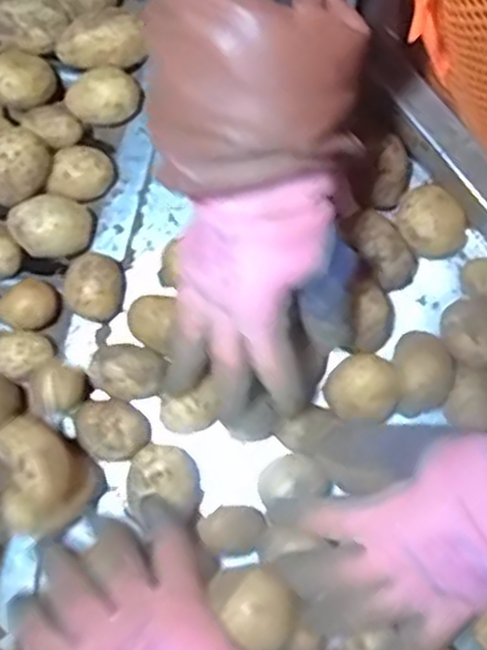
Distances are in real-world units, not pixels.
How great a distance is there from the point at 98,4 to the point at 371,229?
251 millimetres

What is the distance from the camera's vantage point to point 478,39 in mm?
322

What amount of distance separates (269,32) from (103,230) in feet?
0.774

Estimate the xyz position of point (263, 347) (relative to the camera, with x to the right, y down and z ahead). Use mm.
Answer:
(12, 11, 423)

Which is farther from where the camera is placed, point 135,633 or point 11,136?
point 11,136

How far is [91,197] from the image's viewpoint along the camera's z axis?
0.554 meters

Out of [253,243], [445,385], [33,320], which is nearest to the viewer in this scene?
[253,243]

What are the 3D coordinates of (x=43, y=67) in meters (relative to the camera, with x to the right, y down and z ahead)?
(-0.133, -0.175, 0.536)

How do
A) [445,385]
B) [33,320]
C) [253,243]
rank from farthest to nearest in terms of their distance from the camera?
[33,320], [445,385], [253,243]

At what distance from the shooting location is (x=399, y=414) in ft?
1.711

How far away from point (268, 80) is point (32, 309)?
0.782ft

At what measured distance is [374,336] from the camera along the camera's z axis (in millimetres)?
498

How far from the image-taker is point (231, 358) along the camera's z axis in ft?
1.466

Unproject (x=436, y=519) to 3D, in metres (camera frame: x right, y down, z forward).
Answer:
(0.100, 0.100, 0.398)

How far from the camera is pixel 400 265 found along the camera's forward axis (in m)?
0.504

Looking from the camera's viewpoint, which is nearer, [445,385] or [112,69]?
[445,385]

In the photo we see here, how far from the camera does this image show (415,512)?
15.89 inches

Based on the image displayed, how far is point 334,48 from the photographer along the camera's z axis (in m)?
0.367

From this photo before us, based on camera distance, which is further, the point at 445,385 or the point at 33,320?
the point at 33,320

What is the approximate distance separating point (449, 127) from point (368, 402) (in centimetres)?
18.3

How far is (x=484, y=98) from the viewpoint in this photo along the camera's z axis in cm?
38.2

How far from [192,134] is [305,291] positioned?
0.103 metres

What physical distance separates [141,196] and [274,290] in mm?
188
